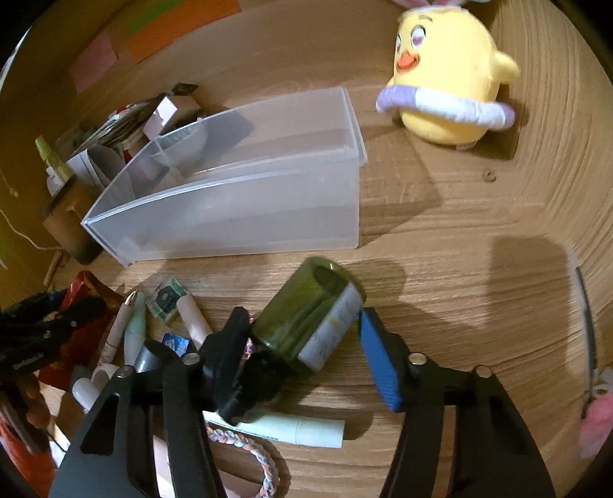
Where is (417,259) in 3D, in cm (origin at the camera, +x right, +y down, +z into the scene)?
(7.9, 0.3, 14.8)

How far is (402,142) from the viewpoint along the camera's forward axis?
242mm

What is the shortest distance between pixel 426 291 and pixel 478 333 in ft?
0.147

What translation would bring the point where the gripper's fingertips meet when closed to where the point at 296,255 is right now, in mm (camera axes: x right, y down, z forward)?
(-5, -36, 44)

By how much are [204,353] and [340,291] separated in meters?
0.065

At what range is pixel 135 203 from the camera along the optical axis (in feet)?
0.455

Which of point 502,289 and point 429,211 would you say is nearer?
point 502,289

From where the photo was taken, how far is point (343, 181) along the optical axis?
0.117 m

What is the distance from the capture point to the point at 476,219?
15.5cm

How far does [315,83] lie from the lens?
0.286 m

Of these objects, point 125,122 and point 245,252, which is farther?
point 125,122

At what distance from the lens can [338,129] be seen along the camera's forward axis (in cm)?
23.7

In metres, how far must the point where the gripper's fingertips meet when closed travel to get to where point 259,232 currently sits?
0.067

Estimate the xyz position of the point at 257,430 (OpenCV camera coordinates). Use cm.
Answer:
(-2.2, 8.6, 9.1)

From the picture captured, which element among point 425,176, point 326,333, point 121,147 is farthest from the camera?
point 121,147

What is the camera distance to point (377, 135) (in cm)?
26.2

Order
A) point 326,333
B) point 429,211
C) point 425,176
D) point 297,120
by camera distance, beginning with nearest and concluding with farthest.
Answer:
1. point 326,333
2. point 429,211
3. point 425,176
4. point 297,120

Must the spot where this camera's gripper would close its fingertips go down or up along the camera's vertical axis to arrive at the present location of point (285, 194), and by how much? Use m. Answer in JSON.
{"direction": "up", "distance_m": 0.069}

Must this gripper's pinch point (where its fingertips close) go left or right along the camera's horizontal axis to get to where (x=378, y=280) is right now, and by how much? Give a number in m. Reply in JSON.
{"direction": "right", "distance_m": 0.048}

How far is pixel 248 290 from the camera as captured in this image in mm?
163

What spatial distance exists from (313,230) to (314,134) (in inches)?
6.00

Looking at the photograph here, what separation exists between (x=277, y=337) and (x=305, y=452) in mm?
69

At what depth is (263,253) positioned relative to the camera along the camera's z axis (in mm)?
180

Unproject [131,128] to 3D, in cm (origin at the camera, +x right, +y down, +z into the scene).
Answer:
(-26.3, -19.3, 25.5)

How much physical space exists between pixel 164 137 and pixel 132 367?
29.6 centimetres

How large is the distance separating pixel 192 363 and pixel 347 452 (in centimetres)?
9.0

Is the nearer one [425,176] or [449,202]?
[449,202]
